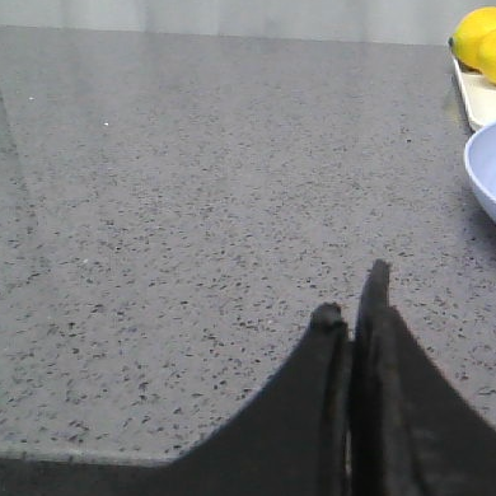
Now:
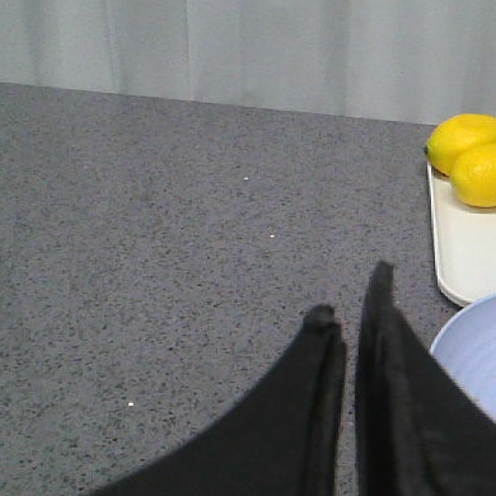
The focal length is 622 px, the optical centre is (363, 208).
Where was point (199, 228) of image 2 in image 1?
[227, 104]
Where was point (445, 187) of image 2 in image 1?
[474, 77]
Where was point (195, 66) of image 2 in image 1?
out of view
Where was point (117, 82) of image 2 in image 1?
[142, 19]
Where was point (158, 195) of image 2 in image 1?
[185, 86]
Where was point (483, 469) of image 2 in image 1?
on the gripper
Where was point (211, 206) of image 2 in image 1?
[238, 92]
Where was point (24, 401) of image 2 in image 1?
[59, 198]
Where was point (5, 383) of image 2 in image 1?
[39, 188]
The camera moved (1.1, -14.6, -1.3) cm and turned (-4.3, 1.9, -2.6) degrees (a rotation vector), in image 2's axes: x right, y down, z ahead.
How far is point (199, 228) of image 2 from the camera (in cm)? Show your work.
Same point in image 1: (227, 104)
Lens distortion: small
Corrected for the turn = (227, 104) rotated by (4.3, -1.9, 2.6) degrees = (209, 48)
Shift in y = 48 − 228 = -180 px
Pixels from centre = 48 − 208 = -160 px
Depth = (focal length × move down − pixels from centre × move ahead) / shift = (622 × (-14.6) − (-160) × (-1.3)) / (-180) = (-9081.2 − 208) / (-180) = -9289.2 / (-180) = 51.6 cm
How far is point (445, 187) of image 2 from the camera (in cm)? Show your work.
Same point in image 1: (474, 77)
Lens distortion: small
Corrected for the turn = (474, 77) rotated by (4.3, -1.9, 2.6) degrees = (462, 33)
Shift in y = 33 − 187 = -154 px
Pixels from centre = 33 − 208 = -175 px
Depth = (focal length × move down − pixels from centre × move ahead) / shift = (622 × (-14.6) − (-175) × (-1.3)) / (-154) = (-9081.2 − 227.5) / (-154) = -9308.7 / (-154) = 60.4 cm
